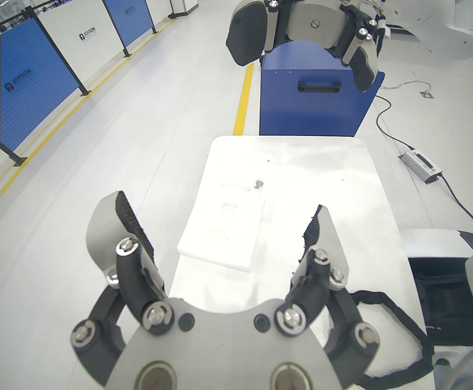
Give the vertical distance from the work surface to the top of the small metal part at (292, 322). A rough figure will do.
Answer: About 16 inches
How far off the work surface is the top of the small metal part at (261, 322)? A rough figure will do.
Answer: About 16 inches
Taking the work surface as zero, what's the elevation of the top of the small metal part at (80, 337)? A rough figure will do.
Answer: About 16 inches
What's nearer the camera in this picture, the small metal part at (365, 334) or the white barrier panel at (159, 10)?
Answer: The small metal part
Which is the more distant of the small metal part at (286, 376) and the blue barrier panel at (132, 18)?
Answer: The blue barrier panel
